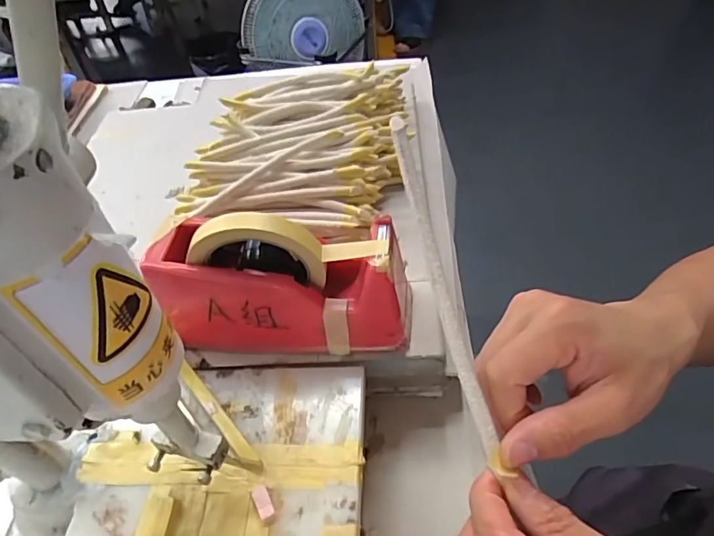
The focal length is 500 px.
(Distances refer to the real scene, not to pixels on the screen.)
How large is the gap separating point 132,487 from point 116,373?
0.183 meters

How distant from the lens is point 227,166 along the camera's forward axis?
512 mm

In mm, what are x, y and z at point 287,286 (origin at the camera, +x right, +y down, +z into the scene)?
(-52, 13, 374)

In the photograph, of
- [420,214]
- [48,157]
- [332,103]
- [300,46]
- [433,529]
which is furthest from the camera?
[300,46]

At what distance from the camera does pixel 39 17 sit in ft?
0.692

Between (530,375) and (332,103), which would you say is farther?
(332,103)

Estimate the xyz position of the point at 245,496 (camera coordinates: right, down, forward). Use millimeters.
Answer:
(-76, 157, 345)

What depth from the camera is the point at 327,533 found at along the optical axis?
32.6 centimetres

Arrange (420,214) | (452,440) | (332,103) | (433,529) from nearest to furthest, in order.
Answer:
1. (420,214)
2. (433,529)
3. (452,440)
4. (332,103)

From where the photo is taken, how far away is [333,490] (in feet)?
1.122

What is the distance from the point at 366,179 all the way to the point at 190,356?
0.769 ft

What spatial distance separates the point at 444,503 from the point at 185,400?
22.0 cm

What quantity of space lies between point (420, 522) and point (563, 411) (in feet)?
0.619

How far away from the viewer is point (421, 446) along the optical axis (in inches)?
16.61

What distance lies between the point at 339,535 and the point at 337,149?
1.150ft

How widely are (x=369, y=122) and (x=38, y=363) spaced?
412 mm

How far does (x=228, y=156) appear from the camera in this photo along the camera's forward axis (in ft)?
1.775

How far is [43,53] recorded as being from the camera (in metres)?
0.221

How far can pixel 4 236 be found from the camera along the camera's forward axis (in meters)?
0.160

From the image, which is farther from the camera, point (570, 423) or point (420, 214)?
point (420, 214)

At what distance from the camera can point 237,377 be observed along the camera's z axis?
411mm

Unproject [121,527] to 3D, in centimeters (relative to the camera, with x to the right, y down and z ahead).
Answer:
(-16.0, 17.6, 34.1)
